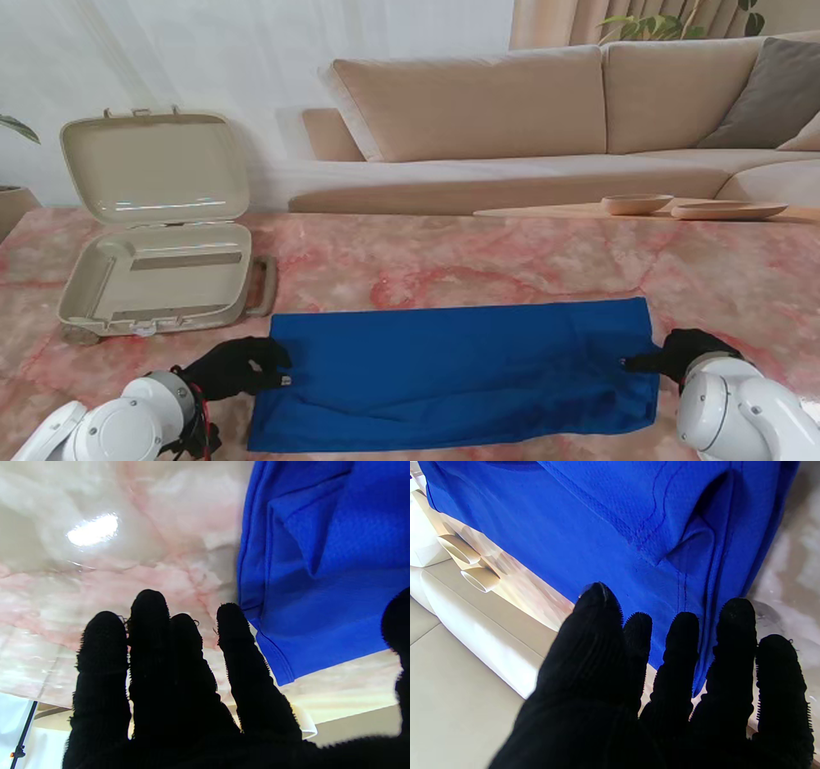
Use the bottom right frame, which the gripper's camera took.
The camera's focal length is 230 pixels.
Prompt: Check whether the surface at (802,604) lies at a greater depth than the surface at (756,481). True or false?
Response: true

Prompt: Which is further into the scene, the surface at (516,604) or the surface at (791,655)? Reply in plain English.
Response: Comparing the surface at (516,604) with the surface at (791,655), the object at greater depth is the surface at (516,604).

Prompt: Please tell me the depth of the surface at (736,575) as seen from the camera. Reply in plain English.
Response: The surface at (736,575) appears at a camera distance of 4.2 in.

Prompt: Please compute the straight-line distance between the surface at (802,604) and the surface at (516,604). Reply in plain English.
Response: Straight-line distance, the surface at (802,604) to the surface at (516,604): 24.7 in.

Prompt: What is the distance between the camera and the surface at (776,504)? Reply in plain English.
Response: The distance between the lens and the surface at (776,504) is 3.2 in.

Prompt: What is the distance between the camera and the surface at (714,555)? Reply in plain English.
Response: The distance from the camera to the surface at (714,555) comes out to 4.2 in.

Prompt: Estimate the true distance between the surface at (791,655) and the surface at (776,504). Reply in plain English.
Response: A string stretched from the surface at (791,655) to the surface at (776,504) would measure 2.6 in.

Prompt: Next, the distance between the surface at (736,575) and the surface at (714,555). Reply in plain English.
Response: Taking depth into account, the surface at (736,575) and the surface at (714,555) are 0.6 in apart.

